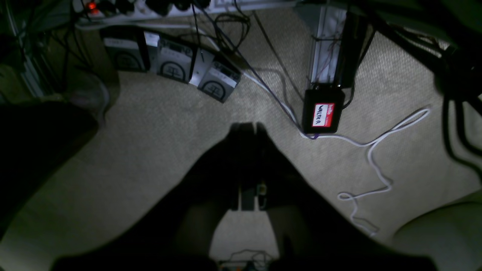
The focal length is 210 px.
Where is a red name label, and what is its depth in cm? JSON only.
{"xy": [323, 115], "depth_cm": 58.6}
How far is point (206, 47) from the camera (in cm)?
55.8
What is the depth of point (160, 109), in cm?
69.3
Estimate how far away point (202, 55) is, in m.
0.558
